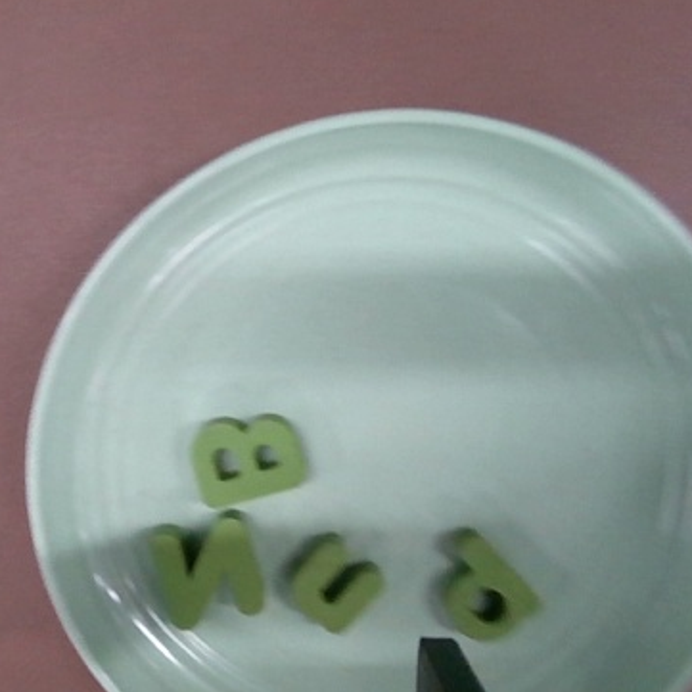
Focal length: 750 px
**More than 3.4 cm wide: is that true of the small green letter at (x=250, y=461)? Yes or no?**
No

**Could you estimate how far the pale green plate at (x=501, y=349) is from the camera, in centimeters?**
21.6 cm

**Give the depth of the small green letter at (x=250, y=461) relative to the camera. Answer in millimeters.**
218 mm

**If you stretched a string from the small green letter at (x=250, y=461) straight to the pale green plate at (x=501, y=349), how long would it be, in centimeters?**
8.0 cm

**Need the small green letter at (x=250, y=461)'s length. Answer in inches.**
1.3 in

